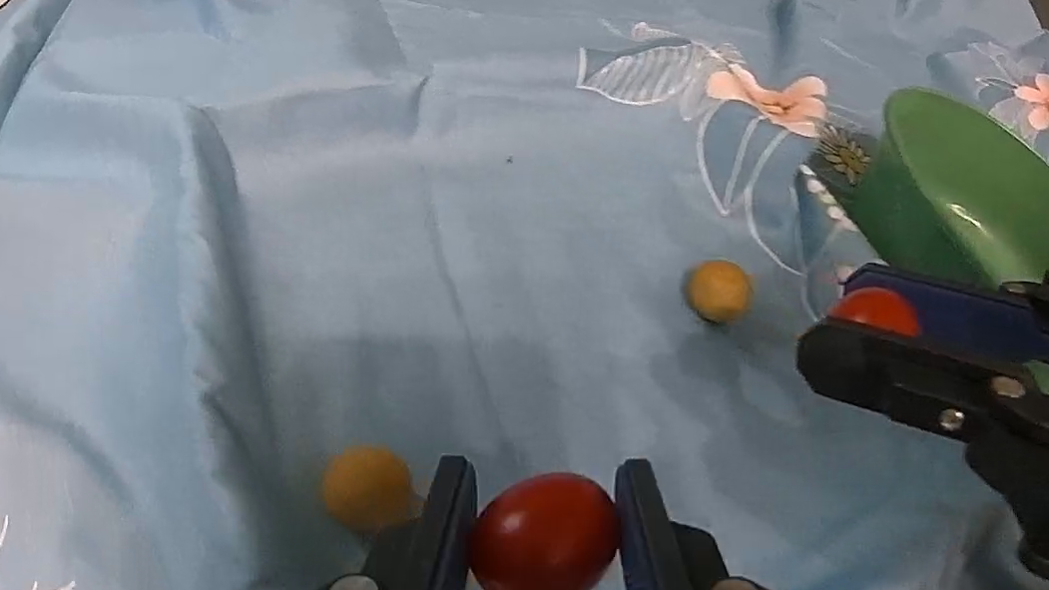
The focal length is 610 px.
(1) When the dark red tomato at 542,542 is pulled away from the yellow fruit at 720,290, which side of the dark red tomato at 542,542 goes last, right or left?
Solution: right
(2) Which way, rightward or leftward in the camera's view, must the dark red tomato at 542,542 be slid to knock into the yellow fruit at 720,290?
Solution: rightward
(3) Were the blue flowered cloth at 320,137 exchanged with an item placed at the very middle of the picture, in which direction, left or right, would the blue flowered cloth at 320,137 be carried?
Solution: right
